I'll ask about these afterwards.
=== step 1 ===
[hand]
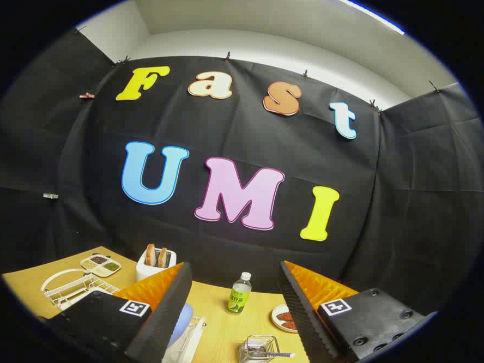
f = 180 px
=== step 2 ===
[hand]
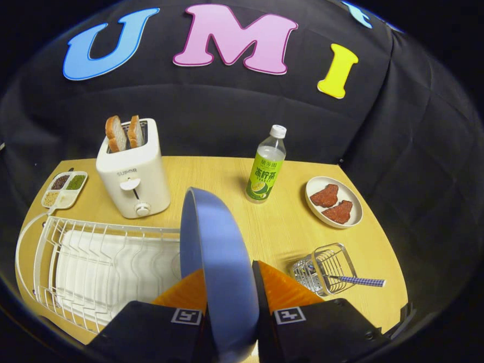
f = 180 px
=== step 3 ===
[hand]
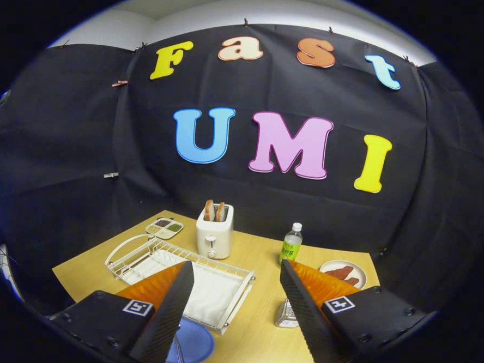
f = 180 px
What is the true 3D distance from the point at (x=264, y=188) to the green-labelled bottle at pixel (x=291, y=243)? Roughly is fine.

36 cm

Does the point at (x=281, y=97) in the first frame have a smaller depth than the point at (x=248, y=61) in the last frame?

no

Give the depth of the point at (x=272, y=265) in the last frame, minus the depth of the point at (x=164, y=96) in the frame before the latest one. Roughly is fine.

15 cm

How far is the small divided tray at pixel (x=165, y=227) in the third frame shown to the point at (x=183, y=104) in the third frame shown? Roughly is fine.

72 cm

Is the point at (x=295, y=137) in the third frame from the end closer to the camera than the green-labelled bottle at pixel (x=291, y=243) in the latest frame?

no

